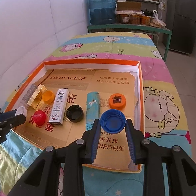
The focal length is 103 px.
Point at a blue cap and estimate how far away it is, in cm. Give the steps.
Location: (113, 121)
Opposite edges: (110, 133), (114, 109)
Apparent size = √((114 − 110)² + (133 − 109)²) = 24 px
Physical size ≈ 3.0 cm
Distance from the camera = focal length × physical size ÷ apparent size = 103 × 3.0 ÷ 24 = 12.9 cm
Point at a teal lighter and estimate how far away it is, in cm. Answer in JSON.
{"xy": [92, 107], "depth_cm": 16.9}
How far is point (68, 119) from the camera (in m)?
0.167
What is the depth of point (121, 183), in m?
0.101
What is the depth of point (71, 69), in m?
0.274
